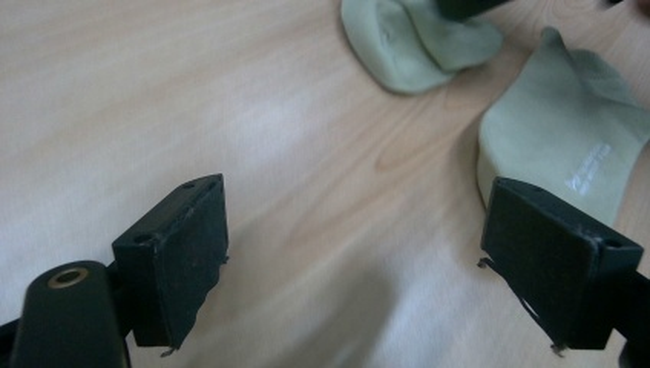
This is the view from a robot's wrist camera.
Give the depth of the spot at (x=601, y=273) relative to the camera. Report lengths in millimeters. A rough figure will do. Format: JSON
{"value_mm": 62}
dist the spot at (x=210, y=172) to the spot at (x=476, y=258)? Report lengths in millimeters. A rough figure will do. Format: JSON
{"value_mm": 108}
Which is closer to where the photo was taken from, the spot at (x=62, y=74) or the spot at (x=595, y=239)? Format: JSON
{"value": "spot at (x=595, y=239)"}
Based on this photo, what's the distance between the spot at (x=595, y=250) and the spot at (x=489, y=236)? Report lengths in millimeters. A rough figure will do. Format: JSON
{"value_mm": 33}
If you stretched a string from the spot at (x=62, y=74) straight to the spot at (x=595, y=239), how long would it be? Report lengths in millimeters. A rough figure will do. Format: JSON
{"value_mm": 167}
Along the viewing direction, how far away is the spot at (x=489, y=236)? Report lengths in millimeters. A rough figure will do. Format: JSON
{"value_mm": 94}
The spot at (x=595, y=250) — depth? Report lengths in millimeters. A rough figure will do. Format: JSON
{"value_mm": 62}
